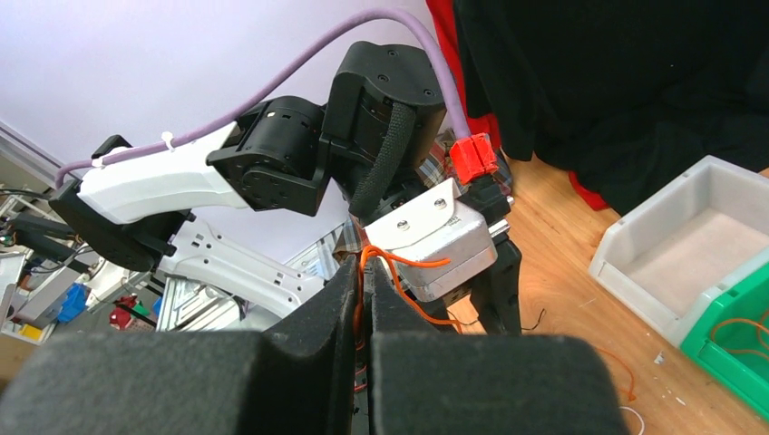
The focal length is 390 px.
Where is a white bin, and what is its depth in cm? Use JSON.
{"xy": [685, 246], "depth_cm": 46.3}
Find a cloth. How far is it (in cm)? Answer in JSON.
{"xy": [620, 85], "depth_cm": 53.3}
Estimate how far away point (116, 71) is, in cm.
56.7
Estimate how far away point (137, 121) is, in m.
0.62
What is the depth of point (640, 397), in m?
0.40
